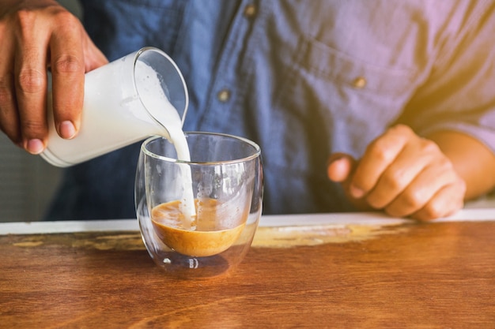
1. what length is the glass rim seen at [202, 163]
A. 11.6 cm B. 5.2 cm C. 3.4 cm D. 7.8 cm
D
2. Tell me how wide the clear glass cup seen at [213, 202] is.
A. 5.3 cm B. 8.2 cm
B
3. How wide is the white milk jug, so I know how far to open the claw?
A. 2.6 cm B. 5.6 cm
B
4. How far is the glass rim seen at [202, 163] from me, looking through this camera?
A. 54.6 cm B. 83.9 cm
A
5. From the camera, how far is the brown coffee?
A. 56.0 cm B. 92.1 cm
A
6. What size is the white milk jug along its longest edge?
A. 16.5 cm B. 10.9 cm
B
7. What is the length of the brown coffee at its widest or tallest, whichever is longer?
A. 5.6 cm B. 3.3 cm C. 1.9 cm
A
